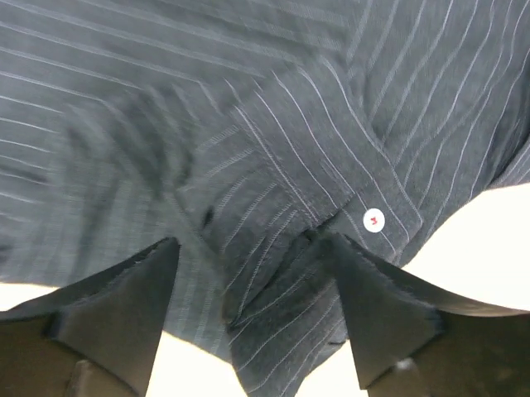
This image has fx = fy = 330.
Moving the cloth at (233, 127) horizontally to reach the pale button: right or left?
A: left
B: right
B
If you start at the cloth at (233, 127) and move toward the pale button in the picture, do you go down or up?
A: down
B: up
A
